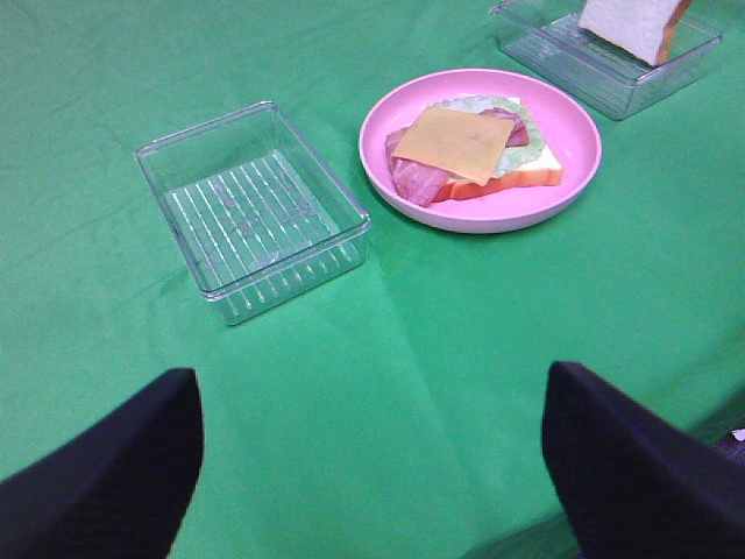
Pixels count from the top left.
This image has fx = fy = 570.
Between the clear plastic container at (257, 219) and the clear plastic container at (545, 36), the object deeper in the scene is the clear plastic container at (545, 36).
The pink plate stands 3.1 cm high.
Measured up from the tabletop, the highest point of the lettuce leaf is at 2.9 cm.
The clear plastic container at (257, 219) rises 4.9 cm from the tabletop.
